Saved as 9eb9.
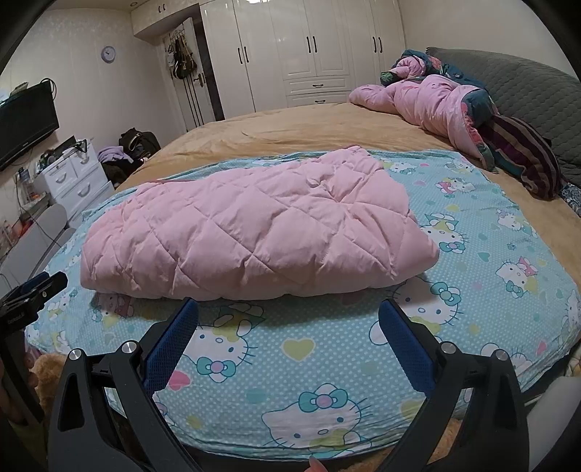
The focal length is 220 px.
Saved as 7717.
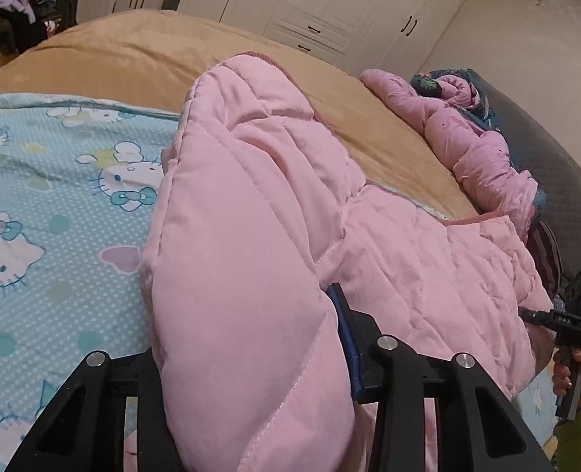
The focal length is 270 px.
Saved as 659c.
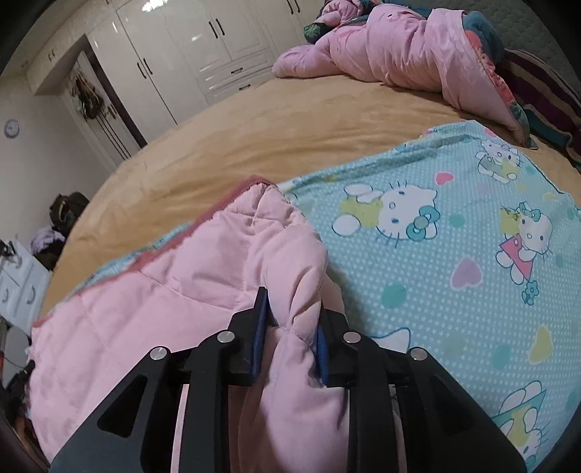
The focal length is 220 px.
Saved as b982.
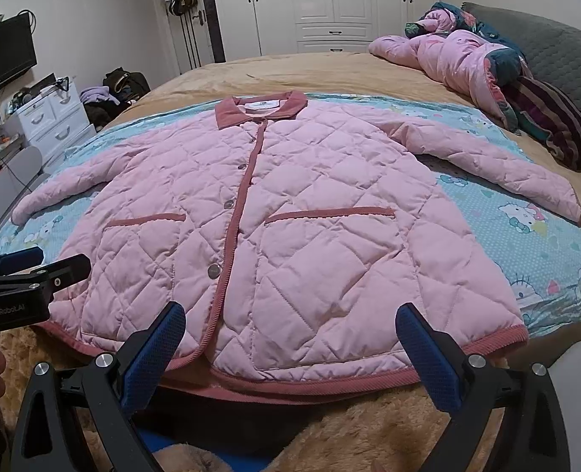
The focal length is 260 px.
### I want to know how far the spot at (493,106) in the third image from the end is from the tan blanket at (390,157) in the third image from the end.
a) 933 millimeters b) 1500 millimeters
b) 1500 millimeters

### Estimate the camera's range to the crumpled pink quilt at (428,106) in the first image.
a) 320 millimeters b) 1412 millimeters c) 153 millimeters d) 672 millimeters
d) 672 millimeters

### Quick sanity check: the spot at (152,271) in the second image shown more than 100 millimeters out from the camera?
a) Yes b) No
b) No

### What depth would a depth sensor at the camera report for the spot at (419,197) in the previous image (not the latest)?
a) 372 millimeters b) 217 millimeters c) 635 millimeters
b) 217 millimeters

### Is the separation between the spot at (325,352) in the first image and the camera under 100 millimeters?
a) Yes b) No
b) No

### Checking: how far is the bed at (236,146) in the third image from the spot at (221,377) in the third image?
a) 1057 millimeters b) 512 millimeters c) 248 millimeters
b) 512 millimeters

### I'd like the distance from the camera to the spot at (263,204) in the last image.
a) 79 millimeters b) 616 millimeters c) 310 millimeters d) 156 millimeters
c) 310 millimeters

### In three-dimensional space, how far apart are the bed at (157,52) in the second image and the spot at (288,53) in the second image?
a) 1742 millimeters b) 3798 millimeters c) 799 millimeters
c) 799 millimeters

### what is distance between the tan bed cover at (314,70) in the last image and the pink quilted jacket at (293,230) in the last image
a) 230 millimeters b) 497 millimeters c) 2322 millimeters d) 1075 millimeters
d) 1075 millimeters

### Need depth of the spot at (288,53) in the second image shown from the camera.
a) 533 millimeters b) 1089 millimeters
b) 1089 millimeters

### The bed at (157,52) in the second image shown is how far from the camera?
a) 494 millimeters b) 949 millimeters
a) 494 millimeters

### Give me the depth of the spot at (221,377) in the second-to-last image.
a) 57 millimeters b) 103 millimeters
a) 57 millimeters

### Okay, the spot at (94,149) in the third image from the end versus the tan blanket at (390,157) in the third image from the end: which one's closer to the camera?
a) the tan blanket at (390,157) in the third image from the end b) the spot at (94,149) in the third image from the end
b) the spot at (94,149) in the third image from the end

